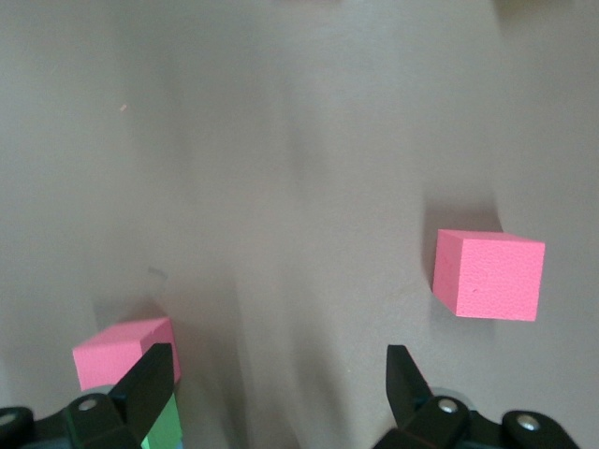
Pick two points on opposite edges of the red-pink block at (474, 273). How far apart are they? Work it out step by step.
Real size ≈ 8.1 cm
Opposite edges: (434, 271), (540, 278)
Size in the image = √((540 − 434)² + (278 − 271)²) = 106 px
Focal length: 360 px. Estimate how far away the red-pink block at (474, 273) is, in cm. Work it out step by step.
Depth = focal length × real size ÷ size in the image = 360 × 8.1 ÷ 106 = 27.5 cm
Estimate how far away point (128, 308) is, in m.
0.349
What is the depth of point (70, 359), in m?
0.358
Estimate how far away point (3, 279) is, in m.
0.353
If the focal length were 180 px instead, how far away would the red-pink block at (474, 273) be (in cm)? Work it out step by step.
Depth = focal length × real size ÷ size in the image = 180 × 8.1 ÷ 106 = 13.8 cm
